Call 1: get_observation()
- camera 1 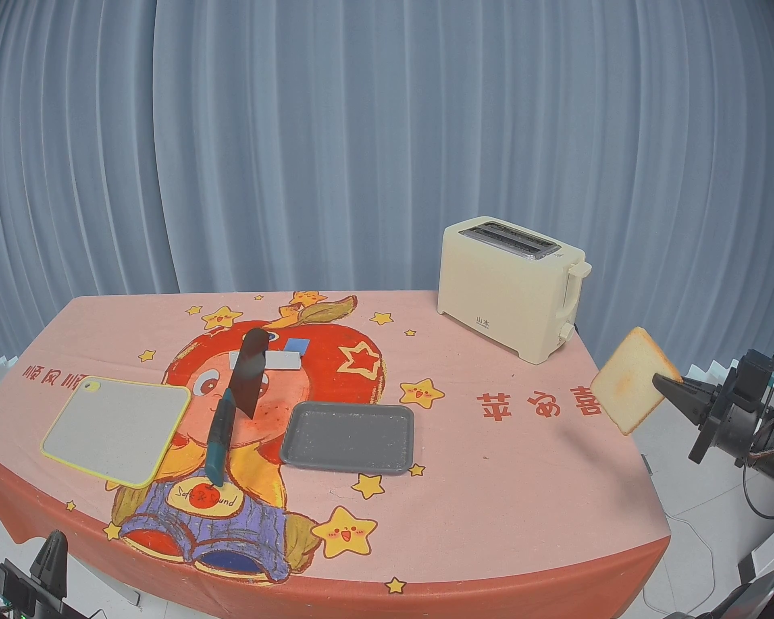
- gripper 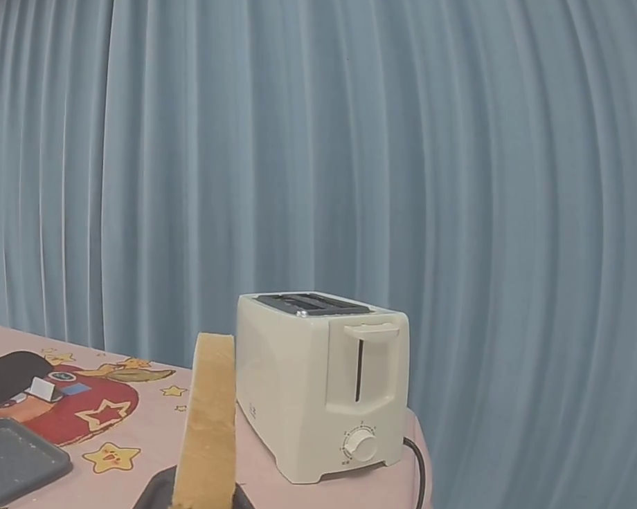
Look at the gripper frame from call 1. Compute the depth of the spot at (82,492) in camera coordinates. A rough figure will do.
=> 233 mm.
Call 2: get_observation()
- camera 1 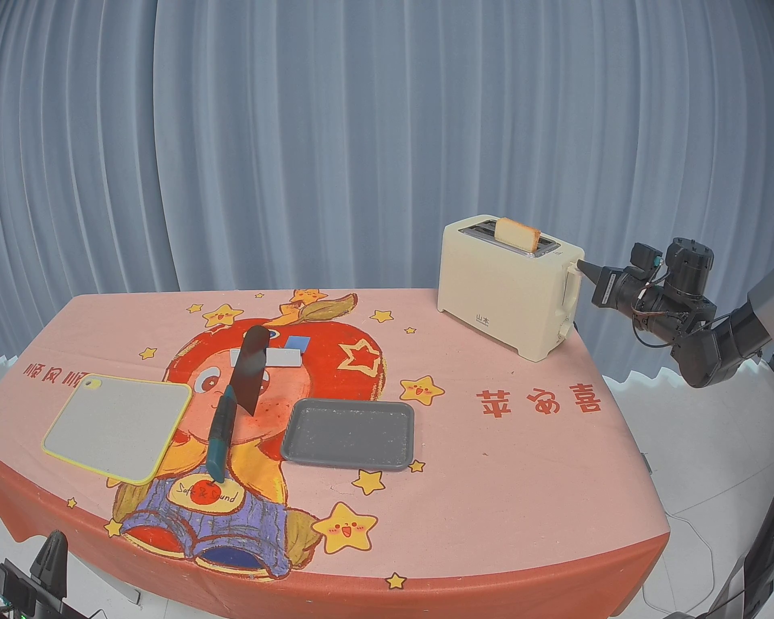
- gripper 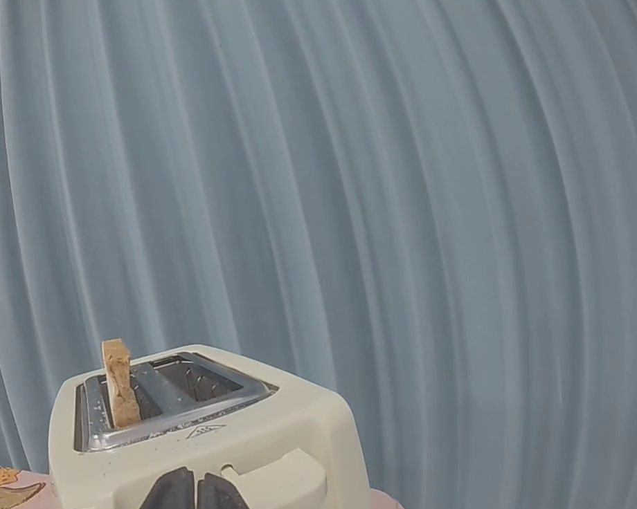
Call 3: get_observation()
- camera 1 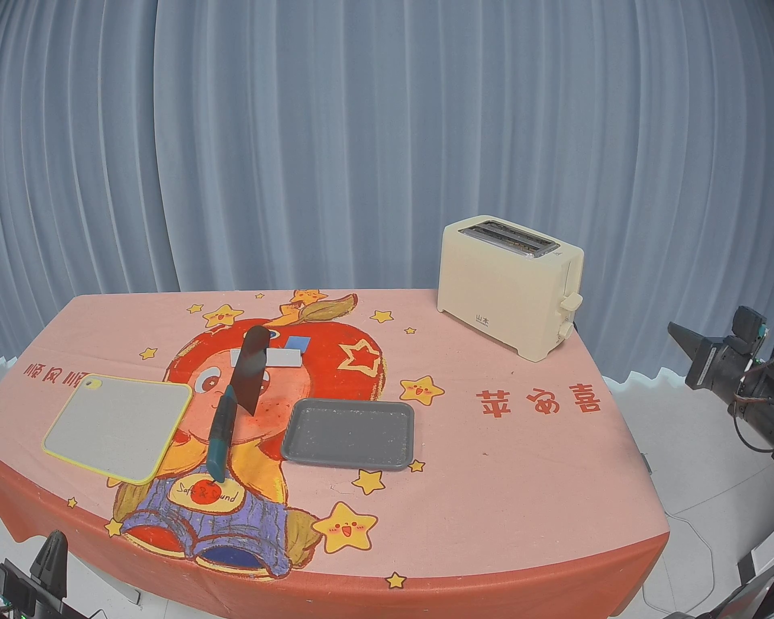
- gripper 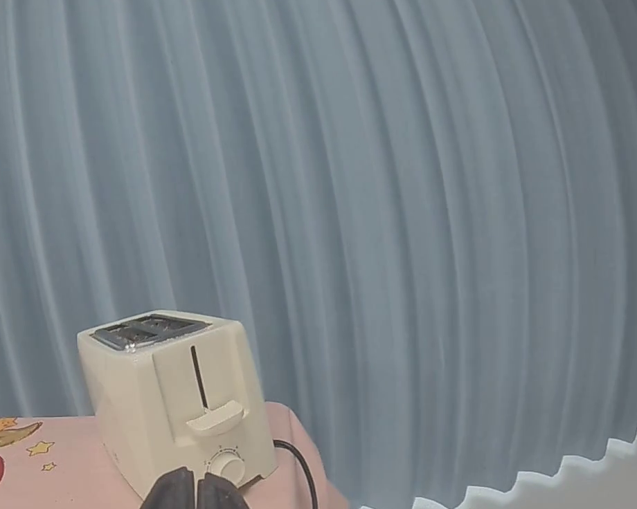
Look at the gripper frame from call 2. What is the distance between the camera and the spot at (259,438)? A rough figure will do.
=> 116 mm.
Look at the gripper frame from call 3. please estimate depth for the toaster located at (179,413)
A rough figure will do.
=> 259 mm.
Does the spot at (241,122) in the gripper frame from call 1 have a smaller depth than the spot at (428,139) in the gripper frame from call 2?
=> No.
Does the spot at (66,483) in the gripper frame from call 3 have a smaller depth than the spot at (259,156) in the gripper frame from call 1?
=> Yes.
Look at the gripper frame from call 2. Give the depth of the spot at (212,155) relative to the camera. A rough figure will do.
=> 793 mm.
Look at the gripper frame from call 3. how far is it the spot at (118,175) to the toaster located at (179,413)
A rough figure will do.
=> 860 mm.
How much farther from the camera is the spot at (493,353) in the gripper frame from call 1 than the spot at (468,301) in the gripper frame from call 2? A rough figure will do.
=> 174 mm.
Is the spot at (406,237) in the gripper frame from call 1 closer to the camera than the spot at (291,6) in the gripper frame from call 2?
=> No.
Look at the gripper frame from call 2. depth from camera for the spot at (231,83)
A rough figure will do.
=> 818 mm.
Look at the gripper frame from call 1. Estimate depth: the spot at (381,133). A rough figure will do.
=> 994 mm.
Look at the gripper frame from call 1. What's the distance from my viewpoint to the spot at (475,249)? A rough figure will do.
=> 967 mm.
